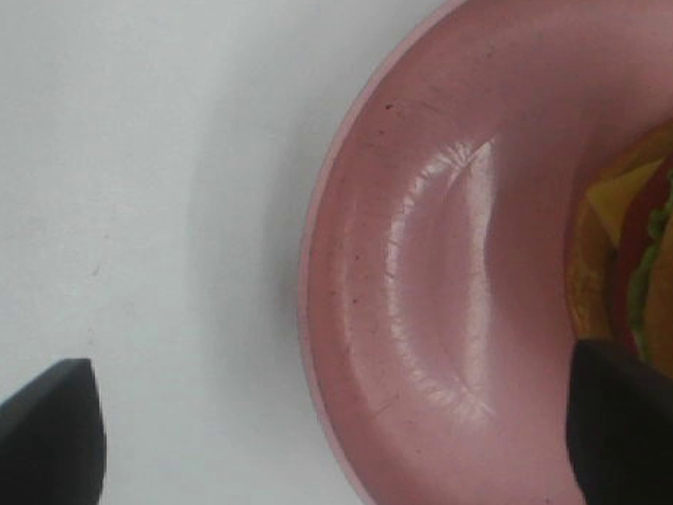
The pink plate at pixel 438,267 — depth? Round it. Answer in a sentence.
The pink plate at pixel 438,267 is at a depth of 10 inches.
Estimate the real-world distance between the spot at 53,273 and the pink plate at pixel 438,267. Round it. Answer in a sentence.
The spot at 53,273 and the pink plate at pixel 438,267 sit about 5 inches from each other.
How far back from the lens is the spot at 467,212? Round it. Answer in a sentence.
In camera coordinates, the spot at 467,212 has a depth of 9 inches.
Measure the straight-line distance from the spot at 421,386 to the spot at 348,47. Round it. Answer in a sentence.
The spot at 421,386 and the spot at 348,47 sit about 4 inches from each other.
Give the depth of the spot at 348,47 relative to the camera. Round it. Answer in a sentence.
Relative to the camera, the spot at 348,47 sits at a depth of 9 inches.
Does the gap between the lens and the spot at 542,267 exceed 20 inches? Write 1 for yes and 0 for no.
0
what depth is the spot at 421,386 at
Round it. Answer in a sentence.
In this image, the depth of the spot at 421,386 is roughly 10 inches.
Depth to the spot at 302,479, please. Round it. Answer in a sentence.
From the lens, the spot at 302,479 is about 10 inches away.
